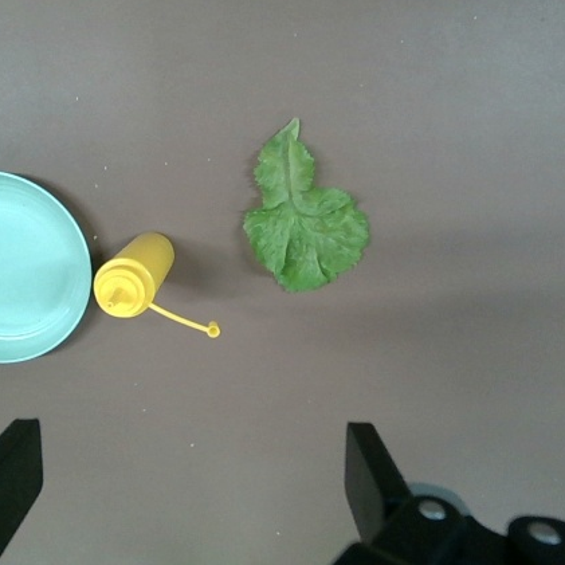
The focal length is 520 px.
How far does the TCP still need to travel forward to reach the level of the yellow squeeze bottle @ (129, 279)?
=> 23.0 centimetres.
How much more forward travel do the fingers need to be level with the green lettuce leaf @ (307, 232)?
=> 36.8 centimetres.
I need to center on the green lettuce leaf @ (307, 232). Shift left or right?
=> Right.
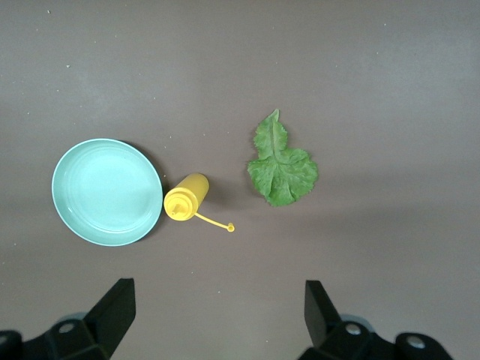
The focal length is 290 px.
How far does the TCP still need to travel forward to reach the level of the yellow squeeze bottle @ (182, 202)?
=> 22.7 centimetres.
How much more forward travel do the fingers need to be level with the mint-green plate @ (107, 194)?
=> 37.7 centimetres.
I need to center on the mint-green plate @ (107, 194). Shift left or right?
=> Left.
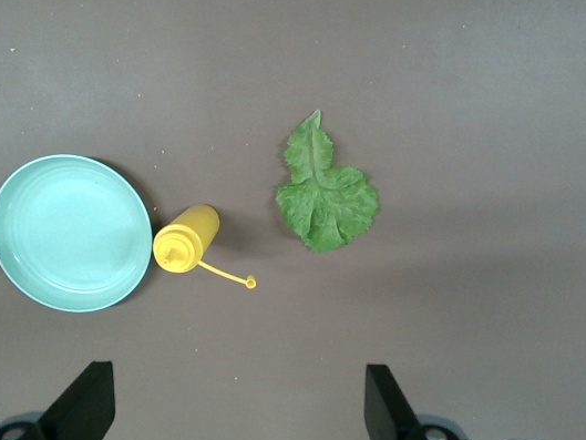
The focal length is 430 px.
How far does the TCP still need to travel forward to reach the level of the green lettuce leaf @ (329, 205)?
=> 37.4 centimetres.
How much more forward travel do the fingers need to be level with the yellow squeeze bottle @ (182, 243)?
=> 23.4 centimetres.
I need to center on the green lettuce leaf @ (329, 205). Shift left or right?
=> Right.
